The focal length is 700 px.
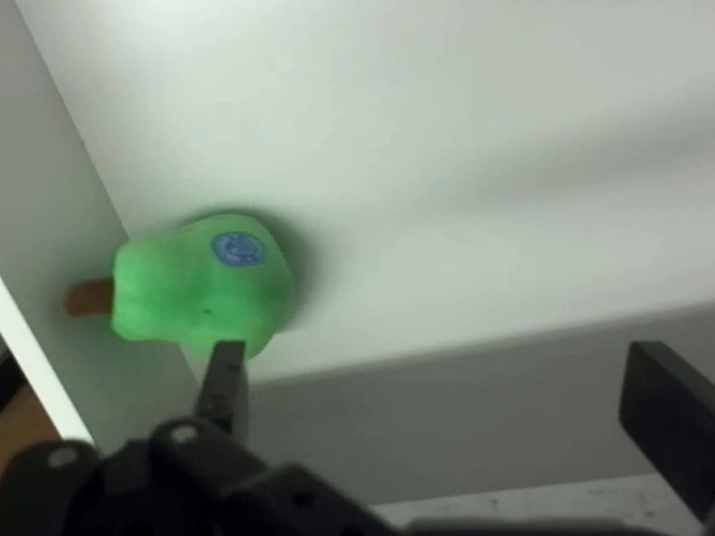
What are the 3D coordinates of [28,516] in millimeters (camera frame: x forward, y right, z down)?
(91, -45, 34)

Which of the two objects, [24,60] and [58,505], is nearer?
[58,505]

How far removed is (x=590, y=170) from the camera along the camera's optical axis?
30.3 centimetres

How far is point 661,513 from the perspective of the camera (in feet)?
0.62

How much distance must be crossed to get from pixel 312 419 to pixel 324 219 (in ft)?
0.37

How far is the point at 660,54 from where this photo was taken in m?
0.28

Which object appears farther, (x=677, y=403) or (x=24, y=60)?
(x=24, y=60)

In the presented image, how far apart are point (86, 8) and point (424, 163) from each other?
0.16 m

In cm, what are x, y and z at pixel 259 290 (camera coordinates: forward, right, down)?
(30.4, -4.3, 1.0)

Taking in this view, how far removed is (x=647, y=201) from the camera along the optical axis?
30.7 cm

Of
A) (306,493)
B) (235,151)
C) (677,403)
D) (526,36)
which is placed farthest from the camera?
(235,151)

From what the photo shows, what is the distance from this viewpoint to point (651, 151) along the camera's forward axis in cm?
29.7

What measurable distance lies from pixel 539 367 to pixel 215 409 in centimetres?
24.9

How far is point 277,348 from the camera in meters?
0.36

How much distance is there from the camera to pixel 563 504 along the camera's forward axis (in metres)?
0.20

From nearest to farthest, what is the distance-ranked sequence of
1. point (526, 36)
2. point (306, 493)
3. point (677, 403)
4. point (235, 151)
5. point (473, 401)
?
point (306, 493) → point (677, 403) → point (526, 36) → point (235, 151) → point (473, 401)

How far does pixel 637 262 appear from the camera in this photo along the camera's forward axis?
0.32m

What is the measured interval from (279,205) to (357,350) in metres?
0.09

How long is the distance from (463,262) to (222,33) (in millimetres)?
147

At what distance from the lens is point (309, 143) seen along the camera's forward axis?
310 mm

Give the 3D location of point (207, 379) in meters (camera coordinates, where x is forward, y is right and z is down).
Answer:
(0.134, -0.030, 0.022)

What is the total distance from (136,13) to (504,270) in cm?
19.8
